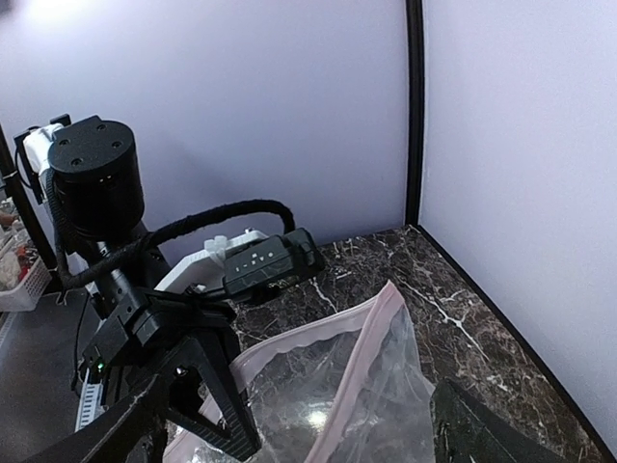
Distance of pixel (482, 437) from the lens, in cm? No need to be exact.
Approx. 6 cm

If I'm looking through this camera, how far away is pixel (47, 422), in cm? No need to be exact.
Approx. 43 cm

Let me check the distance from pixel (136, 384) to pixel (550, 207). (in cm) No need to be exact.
Approx. 59 cm

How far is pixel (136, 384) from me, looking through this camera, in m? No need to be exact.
Approx. 0.17 m

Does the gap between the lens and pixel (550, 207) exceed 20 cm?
Yes

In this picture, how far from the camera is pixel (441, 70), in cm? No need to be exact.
Approx. 64 cm

